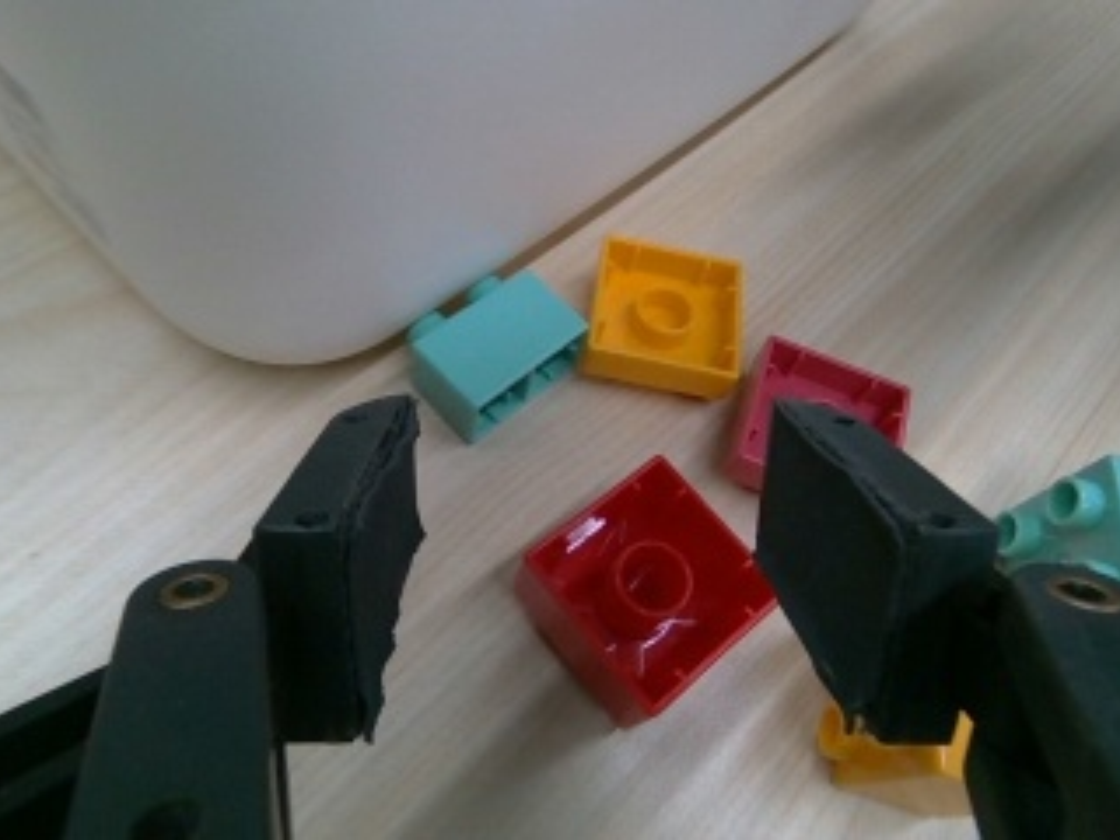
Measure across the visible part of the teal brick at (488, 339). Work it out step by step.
Physical size: about 2.3 cm
Endpoints: (465, 308), (532, 397)
Size in pixels = sqrt((532 - 465)^2 + (397 - 308)^2) = 111 px
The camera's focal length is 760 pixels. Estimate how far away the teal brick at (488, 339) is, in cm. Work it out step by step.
Distance from the camera = focal length * physical size / size in pixels = 760 * 2.3 / 111 = 15.7 cm
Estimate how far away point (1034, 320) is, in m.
0.192
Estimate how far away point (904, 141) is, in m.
0.221
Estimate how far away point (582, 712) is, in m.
0.133
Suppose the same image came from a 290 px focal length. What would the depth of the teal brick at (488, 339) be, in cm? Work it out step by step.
Distance from the camera = focal length * physical size / size in pixels = 290 * 2.3 / 111 = 6.0 cm
